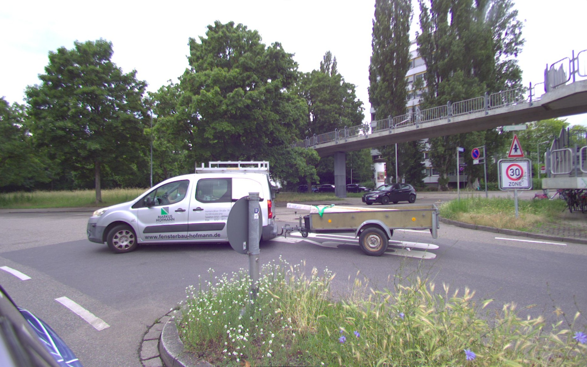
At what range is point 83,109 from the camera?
20.6 metres

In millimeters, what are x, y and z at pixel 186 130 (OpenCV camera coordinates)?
(-7461, -3715, 22259)

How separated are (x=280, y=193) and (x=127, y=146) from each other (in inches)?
835

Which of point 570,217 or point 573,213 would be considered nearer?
point 570,217

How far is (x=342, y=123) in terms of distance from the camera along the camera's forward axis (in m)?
33.4

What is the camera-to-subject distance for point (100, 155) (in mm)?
21966

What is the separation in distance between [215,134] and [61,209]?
13.2m

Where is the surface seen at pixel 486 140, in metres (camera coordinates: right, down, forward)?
(27.23, -5.63, 42.09)

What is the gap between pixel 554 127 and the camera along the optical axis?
69.4 meters

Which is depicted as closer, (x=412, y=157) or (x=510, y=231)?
(x=510, y=231)

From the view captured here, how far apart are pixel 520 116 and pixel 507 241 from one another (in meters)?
14.9

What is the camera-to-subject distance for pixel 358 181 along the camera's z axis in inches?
2629

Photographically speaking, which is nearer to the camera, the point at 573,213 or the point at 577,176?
the point at 577,176

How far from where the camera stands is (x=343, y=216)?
6.43 metres

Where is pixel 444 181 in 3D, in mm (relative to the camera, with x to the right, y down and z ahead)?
(22269, -108, 43810)

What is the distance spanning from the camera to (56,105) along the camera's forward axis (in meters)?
22.2

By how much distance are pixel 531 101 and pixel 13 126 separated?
129ft

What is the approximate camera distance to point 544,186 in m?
10.5

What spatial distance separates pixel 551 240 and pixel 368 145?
774 inches

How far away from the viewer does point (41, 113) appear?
787 inches

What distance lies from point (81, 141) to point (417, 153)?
4744 centimetres

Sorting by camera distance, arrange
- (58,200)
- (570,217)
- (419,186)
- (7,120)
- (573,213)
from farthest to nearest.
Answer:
1. (419,186)
2. (58,200)
3. (7,120)
4. (573,213)
5. (570,217)

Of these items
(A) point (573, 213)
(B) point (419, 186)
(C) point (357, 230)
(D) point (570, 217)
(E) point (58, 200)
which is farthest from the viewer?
(B) point (419, 186)
